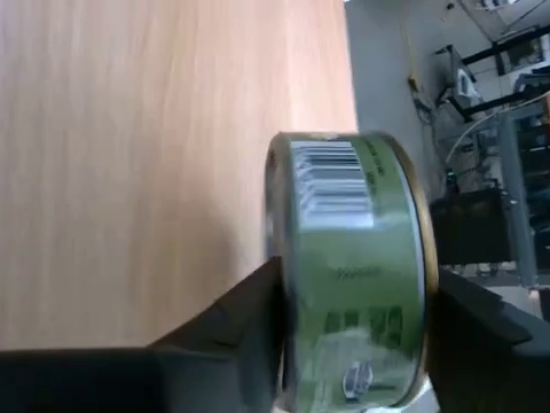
[request] How distant is the green-label tin near (350, 270) from the gripper fingertips, in centimetres? Number only.
[reply] 3.0
